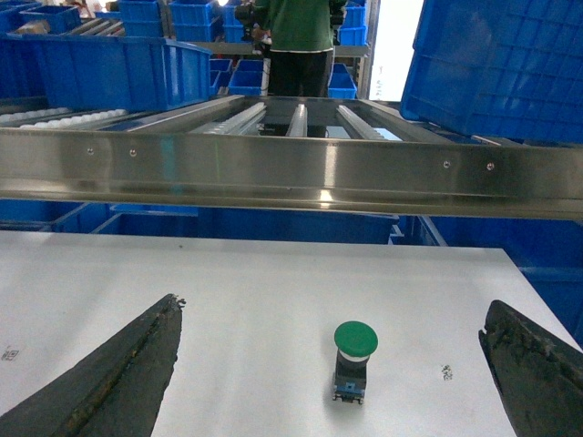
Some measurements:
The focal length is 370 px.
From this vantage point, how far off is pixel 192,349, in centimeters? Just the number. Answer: 39.3
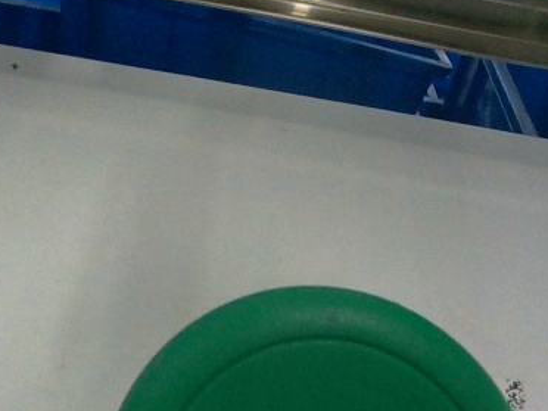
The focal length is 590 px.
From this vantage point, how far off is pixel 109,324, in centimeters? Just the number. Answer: 30.0
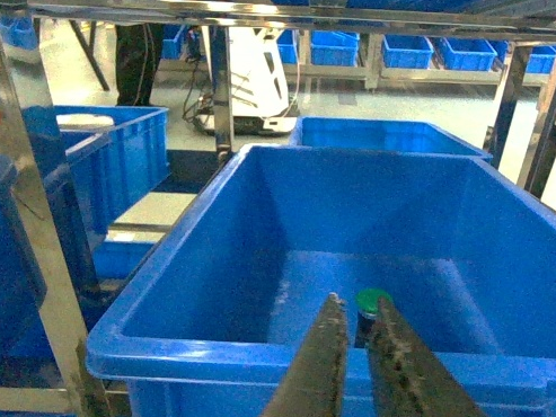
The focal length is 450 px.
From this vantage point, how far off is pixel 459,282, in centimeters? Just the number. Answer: 64.2
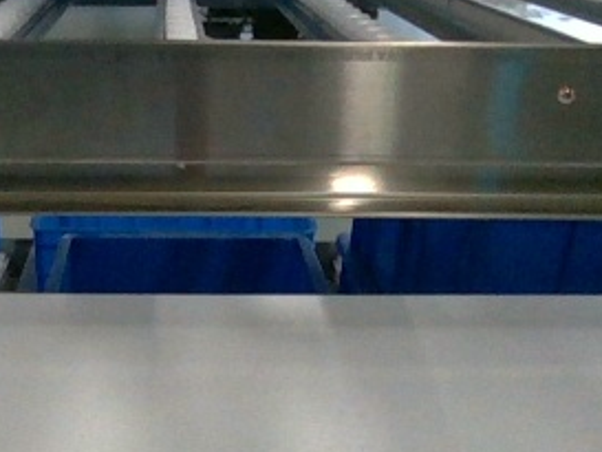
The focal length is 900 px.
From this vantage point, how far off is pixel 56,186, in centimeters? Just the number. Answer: 47.9
